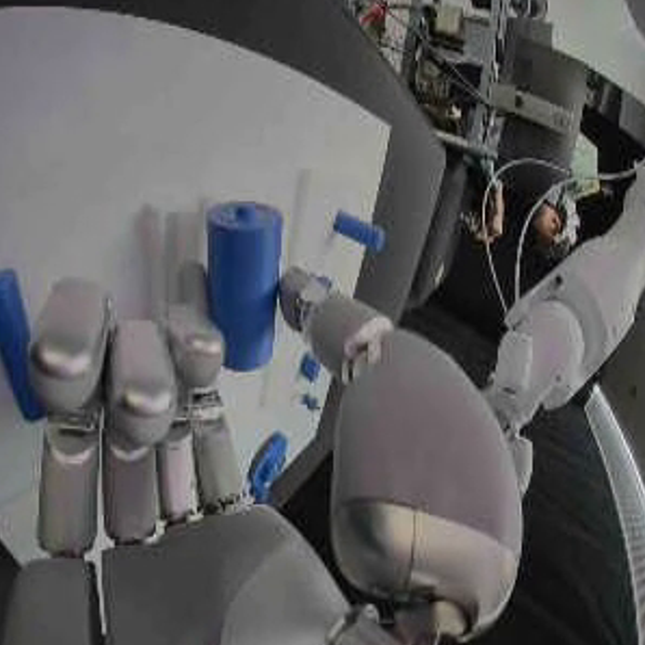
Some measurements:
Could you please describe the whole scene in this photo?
A grey robotic hand reaches over a white work surface, with its fingers and thumb around an upright blue cylinder. Several other blue pieces of different shapes lie nearby on the surface. Off to the right there is dark fabric, another pale robotic part, and a clutter of cables and equipment.

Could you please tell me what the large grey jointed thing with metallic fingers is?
A robotic hand

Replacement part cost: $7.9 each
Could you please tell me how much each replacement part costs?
$7.9

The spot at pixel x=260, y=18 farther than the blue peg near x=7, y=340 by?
64 millimeters.

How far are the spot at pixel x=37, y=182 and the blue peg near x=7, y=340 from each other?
48 millimeters.

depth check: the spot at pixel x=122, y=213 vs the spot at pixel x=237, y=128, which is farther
The spot at pixel x=237, y=128.

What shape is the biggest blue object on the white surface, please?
Cylindrical

